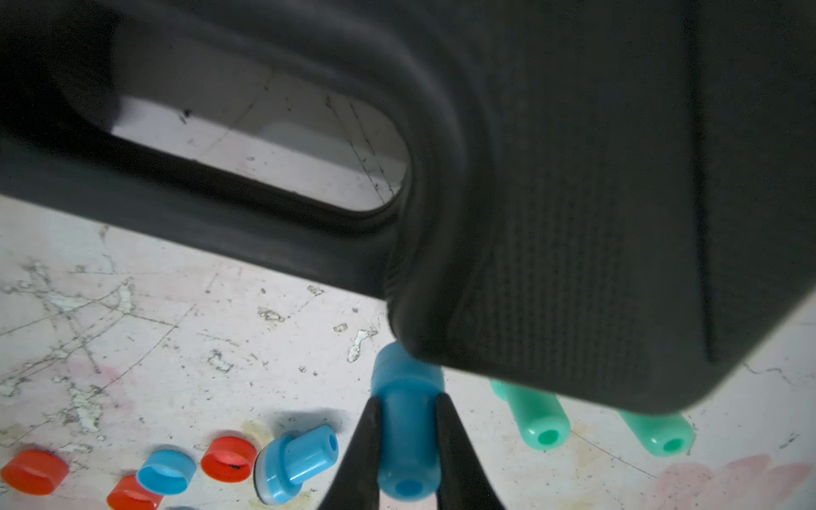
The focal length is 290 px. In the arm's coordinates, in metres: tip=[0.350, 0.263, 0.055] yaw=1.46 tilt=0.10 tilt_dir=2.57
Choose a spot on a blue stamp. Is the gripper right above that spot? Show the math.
Blue stamp: pixel (406, 445)
Spot straight below the gripper: (405, 412)
Gap right in the picture ≈ 0.000 m
Gap up in the picture ≈ 0.007 m (measured in the arm's xy plane; from this camera angle, the point appears below the landing spot)
Picture right, in the arm's axes = (cos(yaw), sin(yaw)) = (cos(1.46), sin(1.46)) = (0.111, 0.994)
Picture up, in the arm's axes = (-sin(yaw), cos(yaw)) = (-0.994, 0.111)
Move = gap right × picture right + gap up × picture up = 0.000 × (0.111, 0.994) + 0.007 × (-0.994, 0.111) = (-0.007, 0.001) m
New position = tip + move = (0.350, 0.263) + (-0.007, 0.001) = (0.343, 0.264) m
Length of the move = √((-0.007)² + 0.001²) = 0.007 m
Lined up (within 0.02 m)? 0.007 < 0.02, so yes
